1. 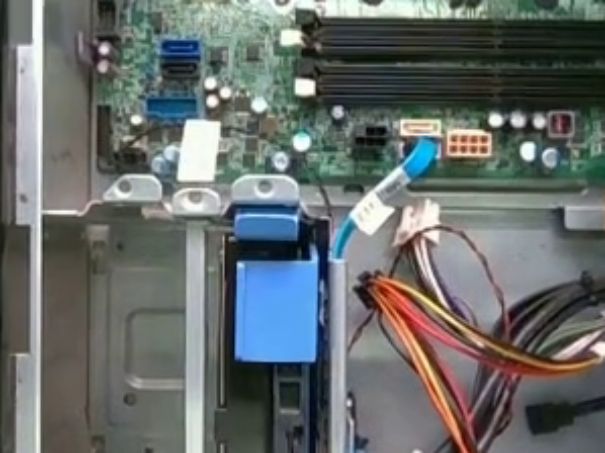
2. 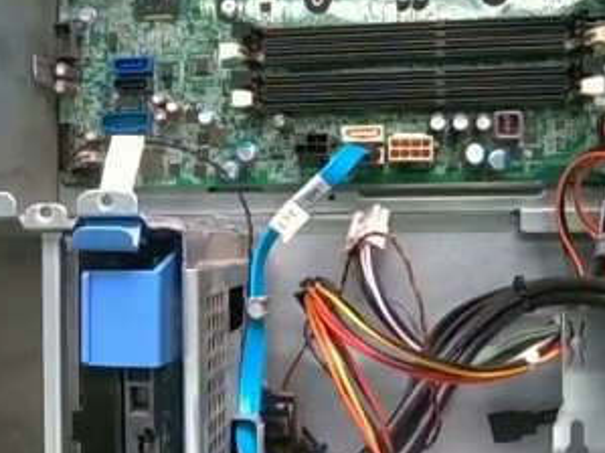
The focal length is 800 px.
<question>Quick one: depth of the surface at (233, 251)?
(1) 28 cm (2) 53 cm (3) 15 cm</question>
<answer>(1)</answer>
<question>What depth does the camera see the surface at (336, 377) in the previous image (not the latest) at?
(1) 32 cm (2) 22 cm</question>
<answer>(2)</answer>
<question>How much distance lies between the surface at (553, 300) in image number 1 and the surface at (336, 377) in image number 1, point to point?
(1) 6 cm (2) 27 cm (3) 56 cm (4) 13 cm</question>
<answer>(4)</answer>
